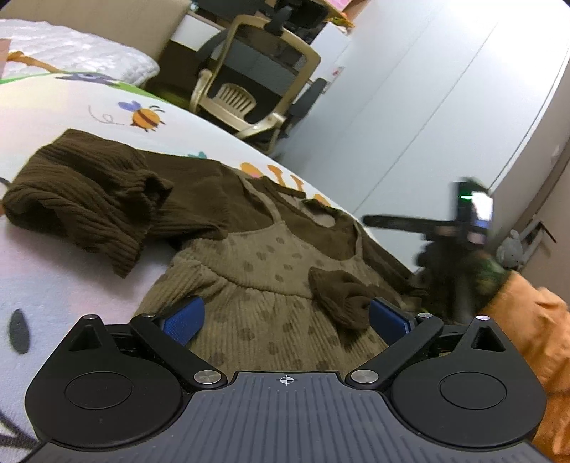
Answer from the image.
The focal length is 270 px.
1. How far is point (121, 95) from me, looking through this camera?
10.9 inches
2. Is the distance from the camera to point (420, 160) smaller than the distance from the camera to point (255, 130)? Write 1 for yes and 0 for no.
1
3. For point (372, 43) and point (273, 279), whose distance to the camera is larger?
point (372, 43)
